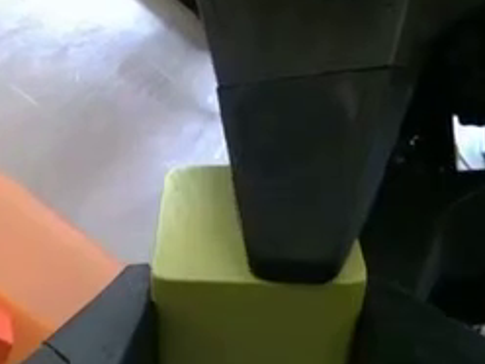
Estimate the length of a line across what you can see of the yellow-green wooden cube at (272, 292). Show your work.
True span: about 3.0 cm
Opposite edges: (152, 286), (363, 297)
Span in pixels = sqrt((363 - 152)^2 + (297 - 286)^2) = 211 px
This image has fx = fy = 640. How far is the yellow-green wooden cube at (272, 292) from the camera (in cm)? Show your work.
Distance from the camera = focal length * true span / span in pixels = 640 * 3.0 / 211 = 9.1 cm
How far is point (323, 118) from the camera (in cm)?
9.6
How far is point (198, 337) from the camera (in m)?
0.094
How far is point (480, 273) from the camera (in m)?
0.181
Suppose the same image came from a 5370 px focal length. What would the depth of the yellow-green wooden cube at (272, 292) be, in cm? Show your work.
Distance from the camera = focal length * true span / span in pixels = 5370 * 3.0 / 211 = 76.4 cm
